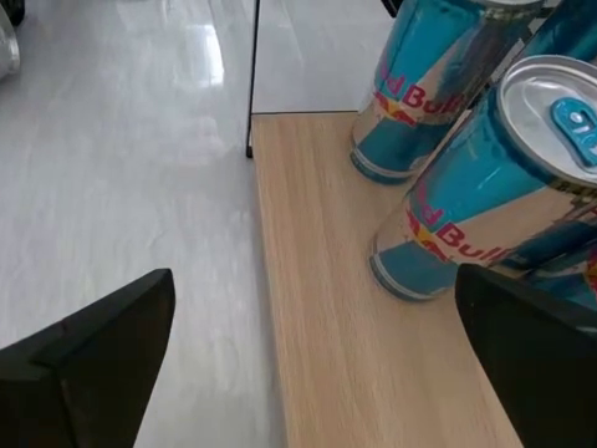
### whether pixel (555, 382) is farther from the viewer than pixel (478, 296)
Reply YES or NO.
NO

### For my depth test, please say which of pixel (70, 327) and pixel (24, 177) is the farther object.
That would be pixel (24, 177).

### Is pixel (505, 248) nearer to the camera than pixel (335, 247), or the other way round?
Pixel (505, 248), by the look of it.

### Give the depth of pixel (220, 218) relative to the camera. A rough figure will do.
About 296 millimeters.

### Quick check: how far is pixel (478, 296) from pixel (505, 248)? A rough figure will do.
71 millimeters or so.

